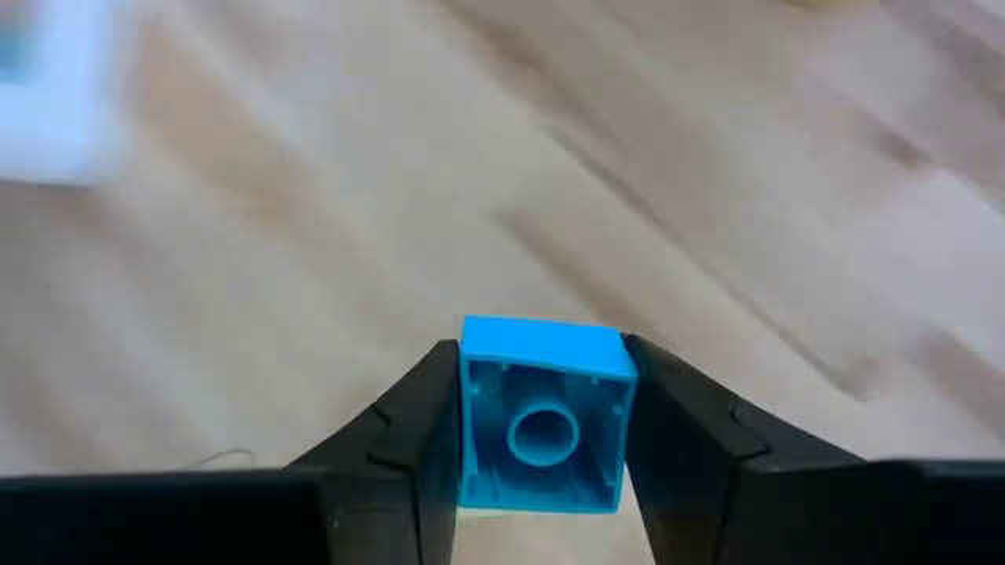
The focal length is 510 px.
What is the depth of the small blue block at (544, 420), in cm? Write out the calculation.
True size ≈ 3.5 cm
Endpoints: (540, 511), (550, 322)
Apparent size = √((550 − 540)² + (511 − 322)²) = 189 px
Depth = focal length × true size / apparent size = 510 × 3.5 / 189 = 9.4 cm
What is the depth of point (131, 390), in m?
0.252
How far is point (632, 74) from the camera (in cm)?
21.1
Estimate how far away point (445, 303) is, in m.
0.224
